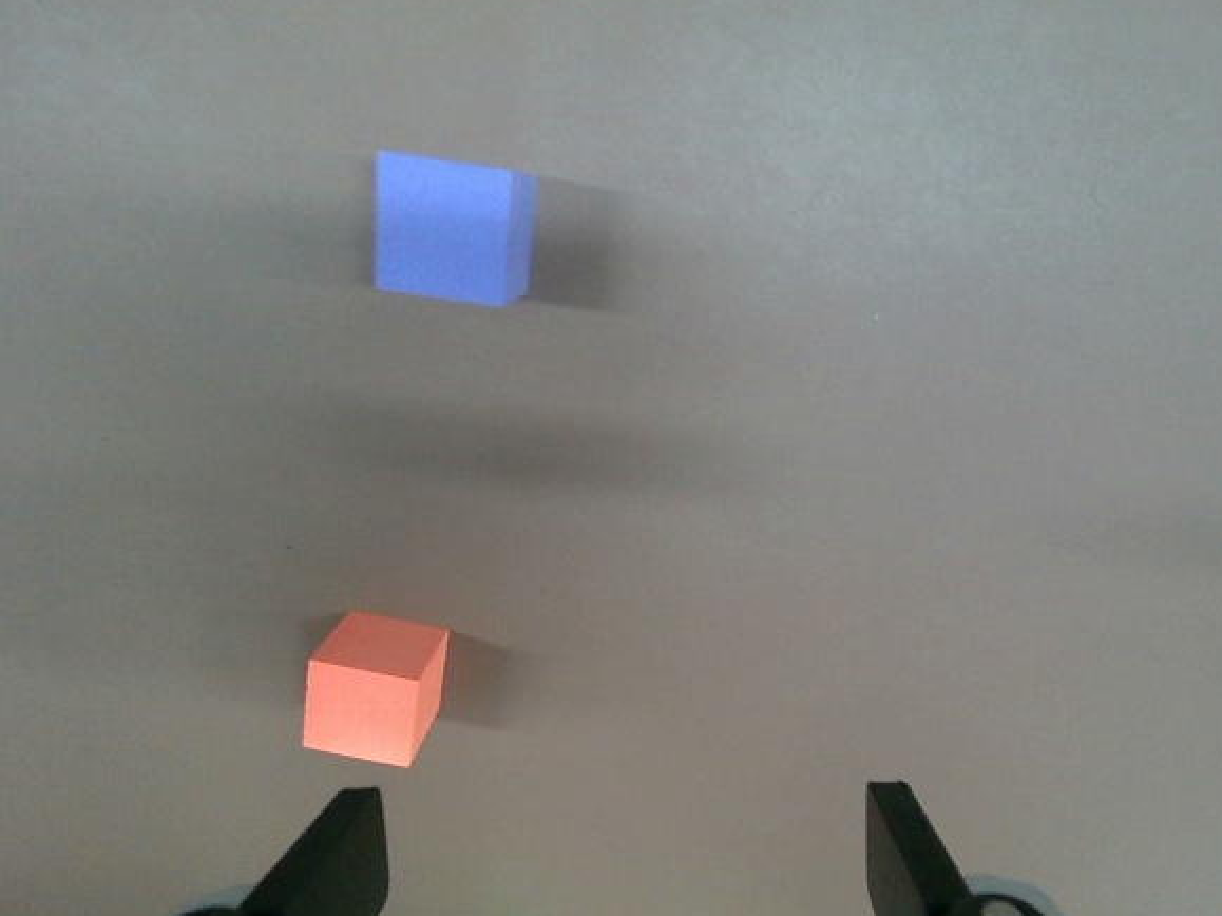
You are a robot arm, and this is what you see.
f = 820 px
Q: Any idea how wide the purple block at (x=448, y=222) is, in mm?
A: 74
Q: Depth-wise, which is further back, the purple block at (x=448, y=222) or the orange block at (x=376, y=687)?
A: orange block
